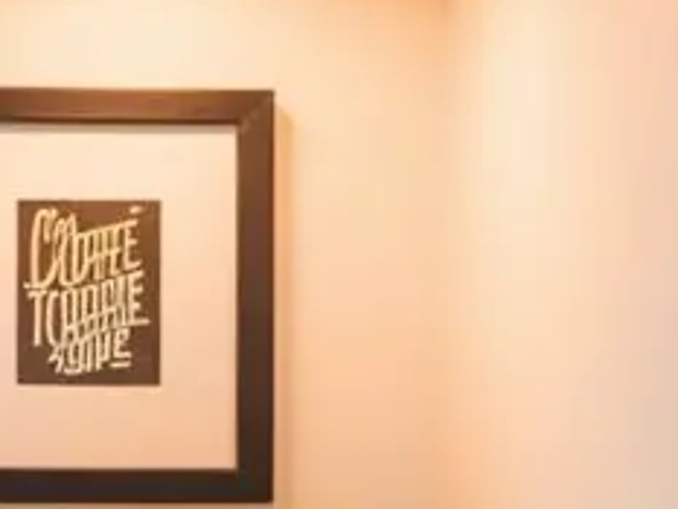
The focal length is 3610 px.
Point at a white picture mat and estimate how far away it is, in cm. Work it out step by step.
Location: (187, 298)
Endpoints: (88, 126), (94, 466)
Size in the image = √((94 − 88)² + (466 − 126)²) = 340 px
Physical size ≈ 20.2 cm
Depth = focal length × physical size / size in the image = 3610 × 20.2 / 340 = 214.5 cm
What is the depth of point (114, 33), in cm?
215.6
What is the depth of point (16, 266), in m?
2.14
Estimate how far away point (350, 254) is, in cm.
216.1
